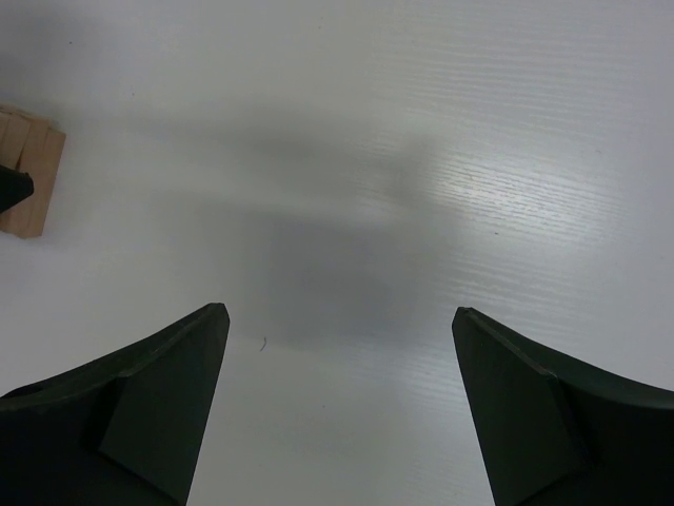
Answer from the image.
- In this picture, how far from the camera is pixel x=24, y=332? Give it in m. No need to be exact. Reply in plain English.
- The range from the camera to pixel x=24, y=332 is 0.30 meters.
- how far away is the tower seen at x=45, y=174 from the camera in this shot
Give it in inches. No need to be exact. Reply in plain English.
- The depth of the tower seen at x=45, y=174 is 11 inches.
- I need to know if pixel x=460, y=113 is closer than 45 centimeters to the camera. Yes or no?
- Yes.
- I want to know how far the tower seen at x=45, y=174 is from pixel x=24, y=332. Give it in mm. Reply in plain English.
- The distance separating the tower seen at x=45, y=174 and pixel x=24, y=332 is roughly 122 millimeters.
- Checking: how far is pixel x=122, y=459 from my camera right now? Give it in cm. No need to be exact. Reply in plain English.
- The depth of pixel x=122, y=459 is 8 centimeters.
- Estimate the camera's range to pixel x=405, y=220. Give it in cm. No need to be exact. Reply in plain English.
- Pixel x=405, y=220 appears at a camera distance of 25 centimeters.
